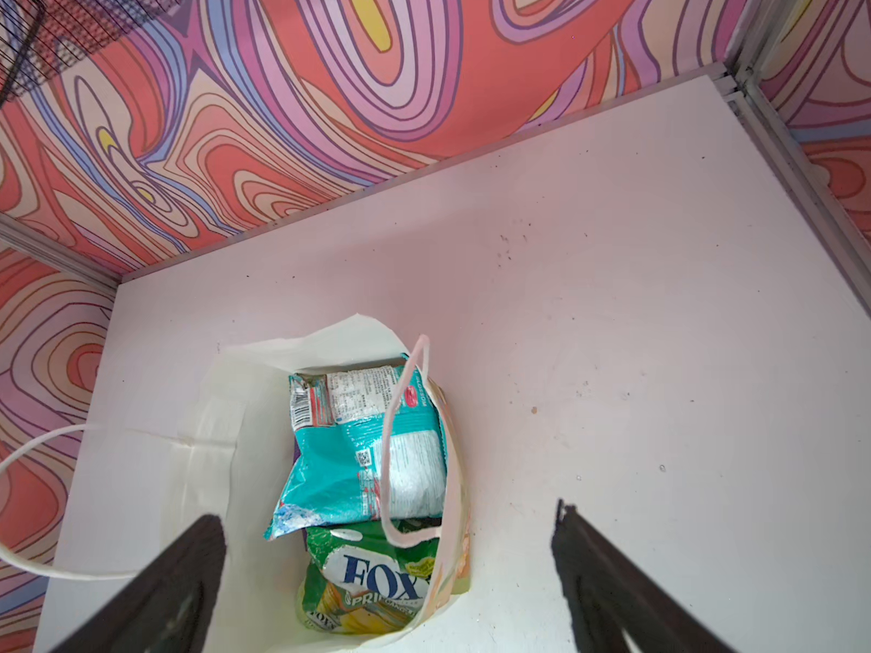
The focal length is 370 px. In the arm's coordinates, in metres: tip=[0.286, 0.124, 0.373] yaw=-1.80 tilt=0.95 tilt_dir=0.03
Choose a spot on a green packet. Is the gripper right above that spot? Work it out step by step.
Green packet: at (378, 577)
Spot straight below the gripper: (498, 518)
Gap right in the picture ≈ -0.071 m
Gap up in the picture ≈ -0.034 m
Picture right, in the arm's axes = (cos(yaw), sin(yaw)) = (cos(-1.80), sin(-1.80)) = (-0.227, -0.974)
Picture up, in the arm's axes = (-sin(yaw), cos(yaw)) = (0.974, -0.227)
Move = gap right × picture right + gap up × picture up = -0.071 × (-0.227, -0.974) + (-0.034) × (0.974, -0.227) = (-0.017, 0.077) m
New position = tip + move = (0.286, 0.124) + (-0.017, 0.077) = (0.269, 0.201) m
Distance to move = √((-0.017)² + 0.077²) = 0.079 m
Lined up (within 0.02 m)? 0.079 ≥ 0.02, so no
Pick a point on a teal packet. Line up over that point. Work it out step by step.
Teal packet: at (361, 463)
Spot straight below the gripper: (498, 518)
Gap right in the picture ≈ -0.089 m
Gap up in the picture ≈ 0.037 m
Picture right, in the arm's axes = (cos(yaw), sin(yaw)) = (cos(-1.80), sin(-1.80)) = (-0.227, -0.974)
Picture up, in the arm's axes = (-sin(yaw), cos(yaw)) = (0.974, -0.227)
Move = gap right × picture right + gap up × picture up = -0.089 × (-0.227, -0.974) + 0.037 × (0.974, -0.227) = (0.056, 0.078) m
New position = tip + move = (0.286, 0.124) + (0.056, 0.078) = (0.342, 0.202) m
Distance to move = √(0.056² + 0.078²) = 0.096 m
Lined up before the move (within 0.02 m)? 0.096 ≥ 0.02, so no
